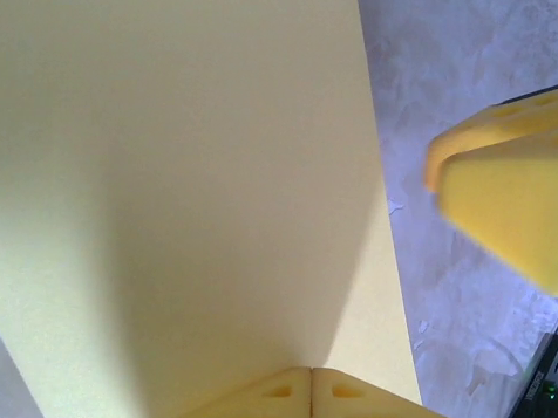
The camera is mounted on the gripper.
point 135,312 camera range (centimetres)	8.1
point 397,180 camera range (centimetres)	21.4
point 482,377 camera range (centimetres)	30.6
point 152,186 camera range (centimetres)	8.1
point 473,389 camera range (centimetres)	29.3
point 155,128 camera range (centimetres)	8.0
